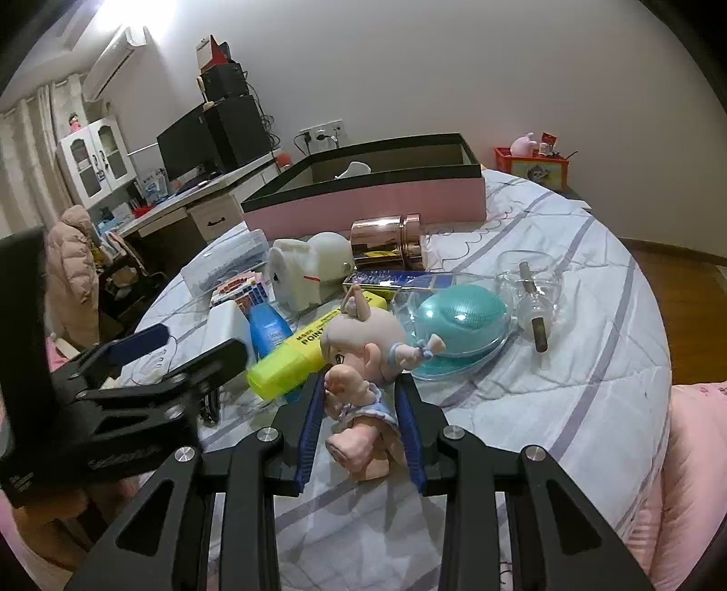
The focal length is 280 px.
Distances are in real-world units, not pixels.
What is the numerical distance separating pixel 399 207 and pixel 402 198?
10 millimetres

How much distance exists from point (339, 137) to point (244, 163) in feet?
1.618

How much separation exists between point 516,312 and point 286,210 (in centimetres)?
25.7

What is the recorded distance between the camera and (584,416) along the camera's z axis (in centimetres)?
9.3

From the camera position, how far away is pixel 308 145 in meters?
1.285

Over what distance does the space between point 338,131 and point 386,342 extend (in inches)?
56.79

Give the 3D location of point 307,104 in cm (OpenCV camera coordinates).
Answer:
(-25.5, -105.8, 112.8)

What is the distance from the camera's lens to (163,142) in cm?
121.3

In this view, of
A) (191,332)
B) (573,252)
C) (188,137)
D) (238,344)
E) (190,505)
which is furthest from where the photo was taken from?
(188,137)

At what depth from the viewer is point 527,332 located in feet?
0.458

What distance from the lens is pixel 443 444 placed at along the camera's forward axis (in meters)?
0.071

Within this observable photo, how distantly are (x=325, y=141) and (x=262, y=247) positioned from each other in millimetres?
1291

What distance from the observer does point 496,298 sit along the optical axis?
0.452 ft

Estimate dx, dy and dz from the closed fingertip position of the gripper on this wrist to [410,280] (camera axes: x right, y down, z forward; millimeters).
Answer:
(34, -58, 58)

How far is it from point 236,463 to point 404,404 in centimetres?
5.7

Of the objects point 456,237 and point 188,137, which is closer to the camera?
point 456,237

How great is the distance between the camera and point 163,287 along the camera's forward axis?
5.091 ft

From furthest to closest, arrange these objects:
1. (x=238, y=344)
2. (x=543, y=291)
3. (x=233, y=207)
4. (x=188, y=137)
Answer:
(x=188, y=137)
(x=233, y=207)
(x=543, y=291)
(x=238, y=344)

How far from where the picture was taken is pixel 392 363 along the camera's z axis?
0.104 meters

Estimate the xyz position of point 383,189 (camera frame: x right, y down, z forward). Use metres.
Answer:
(0.025, -0.120, 0.255)

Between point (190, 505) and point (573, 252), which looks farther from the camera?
point (573, 252)

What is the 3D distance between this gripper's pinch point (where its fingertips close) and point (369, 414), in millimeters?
33

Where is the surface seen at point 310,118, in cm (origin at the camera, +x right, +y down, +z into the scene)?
(-24.4, -99.7, 118.2)

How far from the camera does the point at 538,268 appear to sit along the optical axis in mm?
175

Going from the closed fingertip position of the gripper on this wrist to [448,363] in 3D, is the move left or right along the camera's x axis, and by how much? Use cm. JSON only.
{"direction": "right", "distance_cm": 4.5}

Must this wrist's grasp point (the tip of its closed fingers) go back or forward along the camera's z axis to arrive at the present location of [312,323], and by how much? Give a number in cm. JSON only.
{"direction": "forward", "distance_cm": 3.2}

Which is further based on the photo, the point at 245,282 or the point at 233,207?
the point at 233,207
